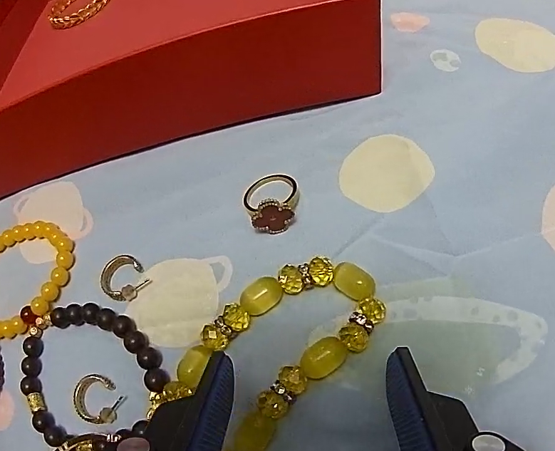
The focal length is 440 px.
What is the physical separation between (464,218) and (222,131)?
0.104 m

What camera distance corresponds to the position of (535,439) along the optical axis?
101mm

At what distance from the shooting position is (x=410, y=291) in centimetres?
13.4

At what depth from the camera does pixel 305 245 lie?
0.150 m

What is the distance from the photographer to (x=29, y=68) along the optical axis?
0.268 metres

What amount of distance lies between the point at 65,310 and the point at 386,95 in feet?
0.508

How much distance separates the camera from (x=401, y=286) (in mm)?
135

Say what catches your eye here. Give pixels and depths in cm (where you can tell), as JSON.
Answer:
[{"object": "gold bangle", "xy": [80, 0]}, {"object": "yellow bead bracelet", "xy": [21, 278]}, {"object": "yellow crystal bracelet", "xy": [301, 324]}, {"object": "red box", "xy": [181, 75], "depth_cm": 15.7}, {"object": "ring", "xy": [271, 202]}, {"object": "dark bead bracelet", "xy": [94, 367]}]

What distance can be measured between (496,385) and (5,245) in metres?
0.212

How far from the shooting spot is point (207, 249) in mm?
158

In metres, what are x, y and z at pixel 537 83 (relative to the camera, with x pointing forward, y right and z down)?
(0.166, 0.114, -0.066)

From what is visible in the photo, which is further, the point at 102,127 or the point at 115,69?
the point at 102,127

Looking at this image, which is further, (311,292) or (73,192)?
(73,192)

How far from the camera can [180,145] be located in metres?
0.187

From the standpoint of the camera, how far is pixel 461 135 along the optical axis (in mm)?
159

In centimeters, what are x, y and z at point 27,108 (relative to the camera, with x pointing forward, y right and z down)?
(15.6, -10.3, -4.9)

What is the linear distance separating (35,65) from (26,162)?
0.130m

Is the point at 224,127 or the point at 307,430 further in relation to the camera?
the point at 224,127
